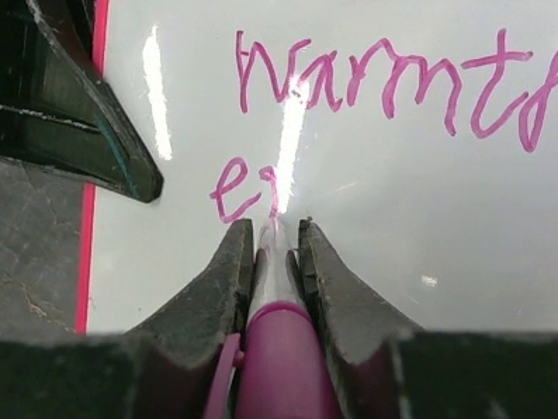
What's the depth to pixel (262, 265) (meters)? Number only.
0.131
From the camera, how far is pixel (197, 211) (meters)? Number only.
0.227
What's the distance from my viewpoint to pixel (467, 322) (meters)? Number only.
0.188
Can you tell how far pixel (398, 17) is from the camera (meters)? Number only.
0.180
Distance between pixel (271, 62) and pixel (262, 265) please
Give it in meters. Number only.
0.099
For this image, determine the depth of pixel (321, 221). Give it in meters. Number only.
0.205
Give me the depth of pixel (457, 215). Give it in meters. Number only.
0.183
